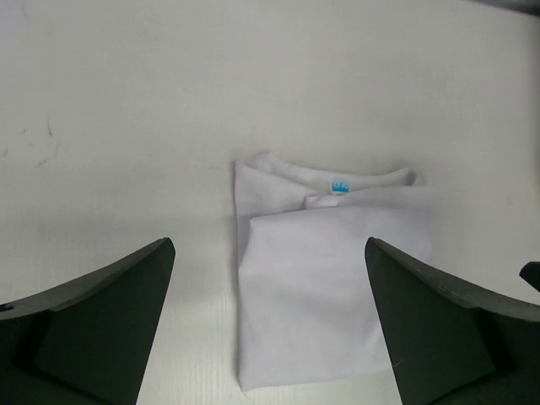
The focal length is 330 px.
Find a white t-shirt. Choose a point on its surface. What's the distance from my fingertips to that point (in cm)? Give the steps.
Where the fingertips would meet: at (268, 246), depth ≈ 14.9 cm
White t-shirt: at (329, 278), depth ≈ 34.5 cm
Forward = object depth - fingertip depth = 34.5 - 14.9 = 19.6 cm
Right of the fingertips ≈ 6.2 cm
Down from the fingertips ≈ 5.7 cm
Straight-line distance = √(forward² + right² + down²) = √(19.6² + 6.2² + 5.7²) = 21.3 cm
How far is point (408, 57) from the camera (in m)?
0.422
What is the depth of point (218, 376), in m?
0.303
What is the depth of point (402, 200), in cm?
38.8
